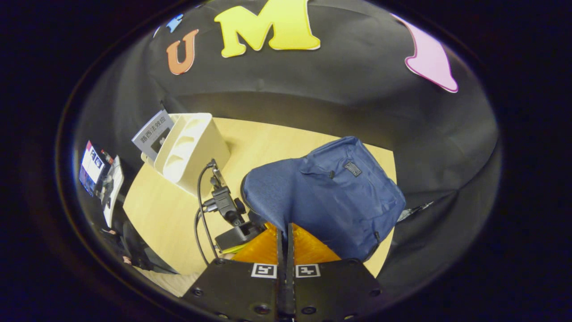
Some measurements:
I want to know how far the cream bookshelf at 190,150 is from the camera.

about 296 mm

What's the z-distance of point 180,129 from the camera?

about 396 mm

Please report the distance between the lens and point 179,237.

about 351 mm

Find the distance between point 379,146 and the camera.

about 394 mm

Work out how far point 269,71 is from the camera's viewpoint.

about 329 mm

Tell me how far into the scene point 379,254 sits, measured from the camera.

about 273 mm

